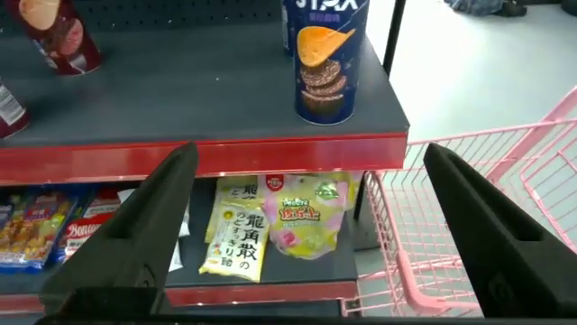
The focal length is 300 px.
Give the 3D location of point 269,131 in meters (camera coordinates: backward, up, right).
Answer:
(-0.316, 0.033, -0.019)

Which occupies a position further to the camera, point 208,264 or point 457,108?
point 457,108

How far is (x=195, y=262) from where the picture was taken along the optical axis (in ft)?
2.191

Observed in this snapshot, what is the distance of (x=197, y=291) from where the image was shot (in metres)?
0.638

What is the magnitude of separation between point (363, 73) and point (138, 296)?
0.376 meters

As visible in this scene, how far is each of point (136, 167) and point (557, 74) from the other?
276.2 centimetres

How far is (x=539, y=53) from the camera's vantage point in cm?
224.6

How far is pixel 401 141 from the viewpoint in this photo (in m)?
0.317

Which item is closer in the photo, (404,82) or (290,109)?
(290,109)

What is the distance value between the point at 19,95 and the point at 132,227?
1.513 feet

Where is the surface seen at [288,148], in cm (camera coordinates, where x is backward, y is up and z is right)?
(-31.8, 1.5, 0.2)

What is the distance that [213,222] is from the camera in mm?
712

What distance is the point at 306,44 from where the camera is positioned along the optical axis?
26.1 cm

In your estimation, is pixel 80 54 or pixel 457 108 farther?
pixel 457 108

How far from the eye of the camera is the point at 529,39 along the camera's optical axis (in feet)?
7.820

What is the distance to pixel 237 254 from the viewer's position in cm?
65.3

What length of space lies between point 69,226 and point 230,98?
60.0 cm
